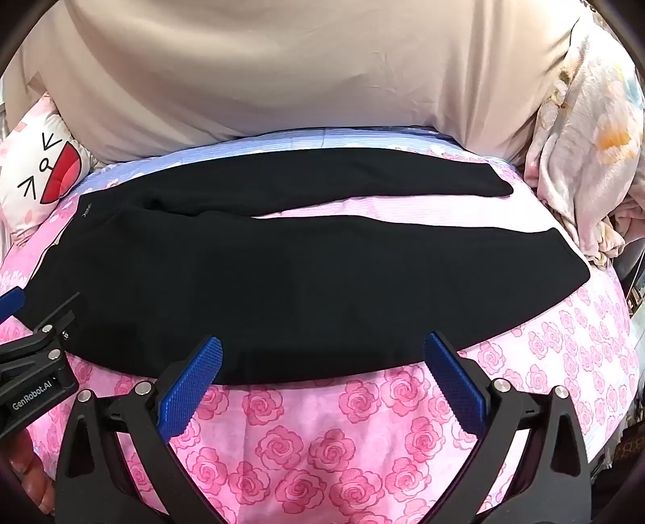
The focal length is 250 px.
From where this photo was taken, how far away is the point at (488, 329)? Approx. 17.4 centimeters
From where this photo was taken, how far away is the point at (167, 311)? Approx. 19.1 centimeters
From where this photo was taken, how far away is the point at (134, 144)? Approx. 43.8 centimeters
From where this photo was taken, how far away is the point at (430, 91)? Approx. 36.5 centimeters
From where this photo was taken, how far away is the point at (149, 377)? Approx. 14.7 centimeters
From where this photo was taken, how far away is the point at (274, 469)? Approx. 11.2 centimeters
